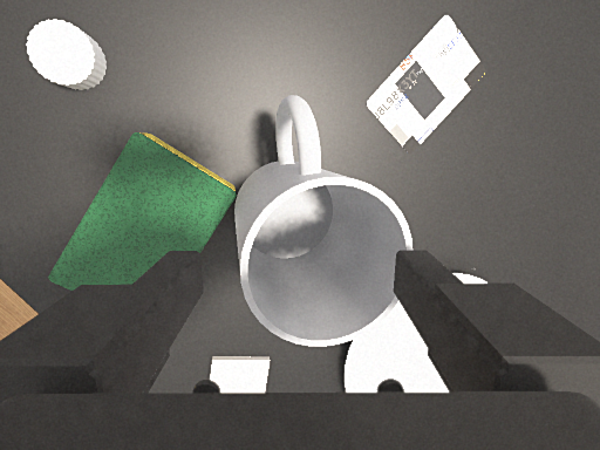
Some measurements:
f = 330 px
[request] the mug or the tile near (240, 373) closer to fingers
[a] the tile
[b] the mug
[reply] b
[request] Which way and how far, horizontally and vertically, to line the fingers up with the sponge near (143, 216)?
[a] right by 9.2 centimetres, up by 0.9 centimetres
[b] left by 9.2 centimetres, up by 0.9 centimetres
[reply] b
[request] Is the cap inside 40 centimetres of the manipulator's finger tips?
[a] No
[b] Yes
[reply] b
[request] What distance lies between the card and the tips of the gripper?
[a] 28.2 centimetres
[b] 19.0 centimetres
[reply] b
